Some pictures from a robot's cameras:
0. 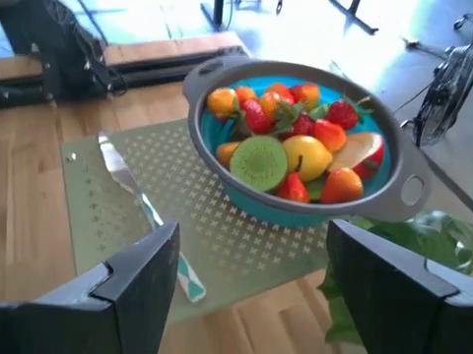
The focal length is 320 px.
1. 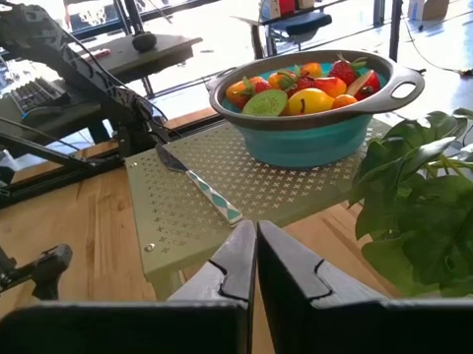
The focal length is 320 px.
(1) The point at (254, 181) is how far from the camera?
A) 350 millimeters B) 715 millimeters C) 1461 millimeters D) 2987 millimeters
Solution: A
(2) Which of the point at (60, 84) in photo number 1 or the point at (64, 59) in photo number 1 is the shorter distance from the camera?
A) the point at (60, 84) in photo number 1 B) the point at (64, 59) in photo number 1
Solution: B
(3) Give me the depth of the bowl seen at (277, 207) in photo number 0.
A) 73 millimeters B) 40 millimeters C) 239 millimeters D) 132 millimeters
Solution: C
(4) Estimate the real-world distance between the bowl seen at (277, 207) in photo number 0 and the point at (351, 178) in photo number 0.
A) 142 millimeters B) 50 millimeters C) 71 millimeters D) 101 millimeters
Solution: C
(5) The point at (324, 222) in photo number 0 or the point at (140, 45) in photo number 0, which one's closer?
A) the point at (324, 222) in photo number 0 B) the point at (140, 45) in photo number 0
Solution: A
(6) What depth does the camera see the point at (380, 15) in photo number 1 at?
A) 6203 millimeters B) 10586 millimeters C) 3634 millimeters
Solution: C
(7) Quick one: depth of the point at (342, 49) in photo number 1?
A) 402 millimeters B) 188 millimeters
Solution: A
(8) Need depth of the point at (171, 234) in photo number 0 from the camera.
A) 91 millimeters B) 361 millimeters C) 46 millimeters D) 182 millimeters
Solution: A
